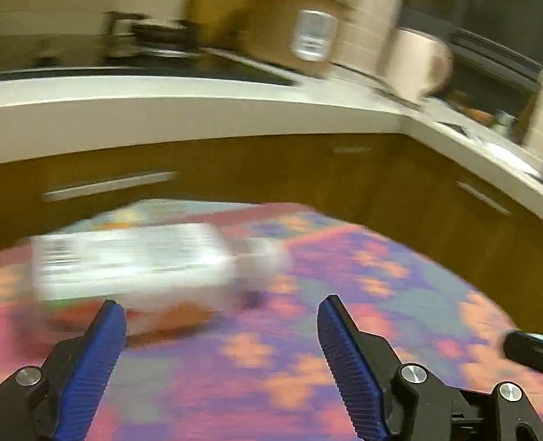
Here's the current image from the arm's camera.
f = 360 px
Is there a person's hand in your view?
No, there is no hand in view.

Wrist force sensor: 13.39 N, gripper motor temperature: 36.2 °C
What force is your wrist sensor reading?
My wrist force sensor is reading 13.39 N.

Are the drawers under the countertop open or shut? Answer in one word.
Shut

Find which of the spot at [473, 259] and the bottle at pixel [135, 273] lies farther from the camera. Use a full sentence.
For the spot at [473, 259] versus the bottle at pixel [135, 273], the deeper object is the spot at [473, 259].

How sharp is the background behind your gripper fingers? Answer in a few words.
Blurry and out of focus.

